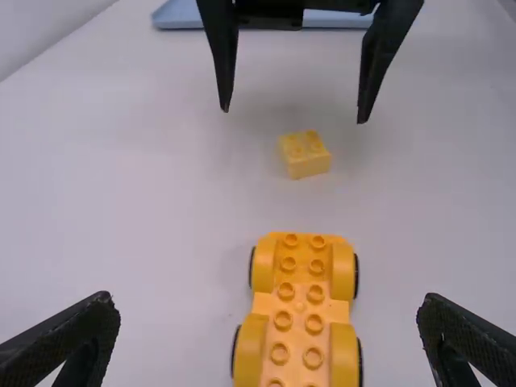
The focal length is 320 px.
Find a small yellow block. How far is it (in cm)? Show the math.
Location: (310, 168)
Edge pixels: (282, 159), (326, 148)
Apparent size = √((326 - 282)² + (159 - 148)²) = 45 px
Physical size ≈ 3.5 cm
Depth = focal length · physical size / apparent size = 320 · 3.5 / 45 = 24.9 cm
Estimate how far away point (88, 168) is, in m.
0.287
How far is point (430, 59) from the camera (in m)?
0.370
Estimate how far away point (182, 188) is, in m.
0.260
